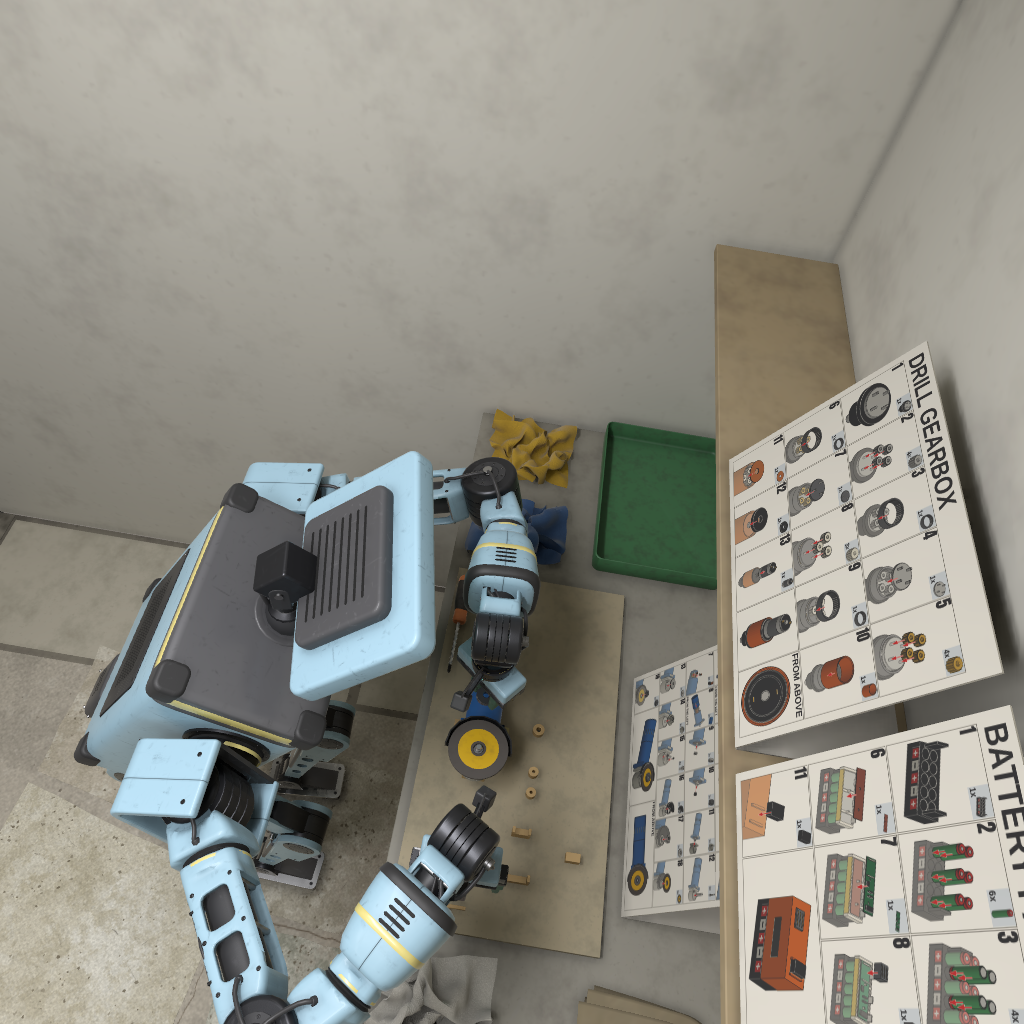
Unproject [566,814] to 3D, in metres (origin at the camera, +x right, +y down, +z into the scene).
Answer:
(0.093, 0.518, 1.419)

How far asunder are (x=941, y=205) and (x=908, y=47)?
0.284m

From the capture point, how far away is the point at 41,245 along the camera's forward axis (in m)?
1.734

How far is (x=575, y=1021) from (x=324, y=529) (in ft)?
2.732

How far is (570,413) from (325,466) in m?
0.707

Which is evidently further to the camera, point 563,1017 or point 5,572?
point 5,572

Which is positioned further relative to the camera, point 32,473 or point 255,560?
point 32,473

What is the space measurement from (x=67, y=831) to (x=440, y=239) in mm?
1756

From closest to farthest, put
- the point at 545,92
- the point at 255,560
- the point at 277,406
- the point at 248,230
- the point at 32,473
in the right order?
the point at 255,560
the point at 545,92
the point at 248,230
the point at 277,406
the point at 32,473

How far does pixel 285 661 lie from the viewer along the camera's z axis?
118.8 cm

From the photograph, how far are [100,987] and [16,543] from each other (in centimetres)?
133.7

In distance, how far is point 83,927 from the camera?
2002 millimetres

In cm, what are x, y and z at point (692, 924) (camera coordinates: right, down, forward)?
(29.3, 66.9, 134.5)

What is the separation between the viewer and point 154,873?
2.085m

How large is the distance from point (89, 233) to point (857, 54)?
145.3cm

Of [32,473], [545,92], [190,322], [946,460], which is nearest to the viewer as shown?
[946,460]

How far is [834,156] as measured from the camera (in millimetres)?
1350

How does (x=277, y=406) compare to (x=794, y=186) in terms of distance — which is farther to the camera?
(x=277, y=406)

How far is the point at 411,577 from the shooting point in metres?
1.051

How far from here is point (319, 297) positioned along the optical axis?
1743mm

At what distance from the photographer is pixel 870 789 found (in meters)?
0.766

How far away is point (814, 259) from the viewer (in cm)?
150.8

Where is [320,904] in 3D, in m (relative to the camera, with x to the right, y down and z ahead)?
(-0.481, 0.985, 2.081)
